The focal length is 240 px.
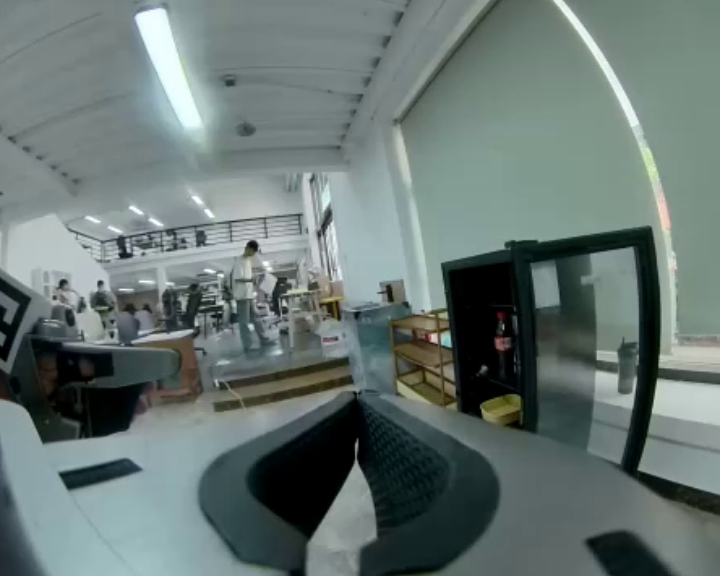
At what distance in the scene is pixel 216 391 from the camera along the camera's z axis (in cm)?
237.0

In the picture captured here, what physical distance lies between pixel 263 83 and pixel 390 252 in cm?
208.7

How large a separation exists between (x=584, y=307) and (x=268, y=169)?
3.468 m

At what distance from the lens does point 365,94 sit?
2.159 metres

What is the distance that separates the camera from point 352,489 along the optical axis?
1078 millimetres

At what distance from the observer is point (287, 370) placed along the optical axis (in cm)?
265.2

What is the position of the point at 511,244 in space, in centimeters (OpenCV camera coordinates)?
(37.9, -10.4, 54.5)

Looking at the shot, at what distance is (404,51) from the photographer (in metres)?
1.449

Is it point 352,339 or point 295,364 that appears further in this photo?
point 295,364

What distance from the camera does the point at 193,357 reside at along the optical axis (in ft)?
8.005

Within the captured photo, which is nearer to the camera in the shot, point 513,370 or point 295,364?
point 513,370

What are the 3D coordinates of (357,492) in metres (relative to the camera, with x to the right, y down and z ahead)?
(-0.014, 1.035, 1.054)

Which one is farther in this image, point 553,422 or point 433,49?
point 433,49

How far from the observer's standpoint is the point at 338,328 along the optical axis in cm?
295.5

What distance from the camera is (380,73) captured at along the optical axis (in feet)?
5.990

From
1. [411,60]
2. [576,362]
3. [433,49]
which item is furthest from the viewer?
[411,60]

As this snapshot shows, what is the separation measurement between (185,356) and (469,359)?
2807 mm

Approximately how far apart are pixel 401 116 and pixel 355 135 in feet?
2.487

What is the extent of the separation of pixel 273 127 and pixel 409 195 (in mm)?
1839

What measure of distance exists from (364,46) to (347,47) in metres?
0.146

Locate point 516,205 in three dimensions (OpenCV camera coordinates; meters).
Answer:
(0.938, -0.480, 1.257)

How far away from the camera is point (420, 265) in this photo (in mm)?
2247

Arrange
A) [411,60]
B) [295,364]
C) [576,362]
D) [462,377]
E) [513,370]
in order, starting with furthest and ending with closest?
[295,364] → [411,60] → [462,377] → [513,370] → [576,362]
